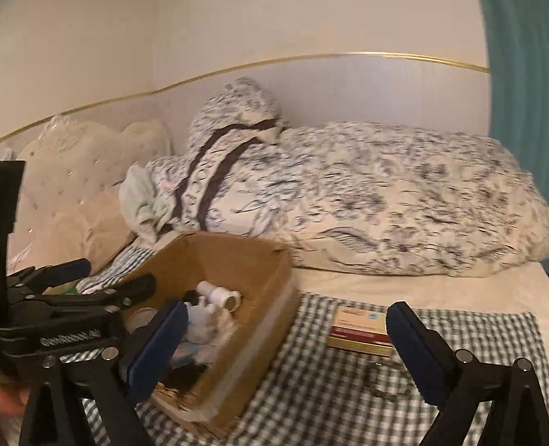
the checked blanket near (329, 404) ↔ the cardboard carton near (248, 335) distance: 0.16 metres
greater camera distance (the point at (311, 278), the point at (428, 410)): the point at (311, 278)
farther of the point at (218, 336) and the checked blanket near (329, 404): the point at (218, 336)
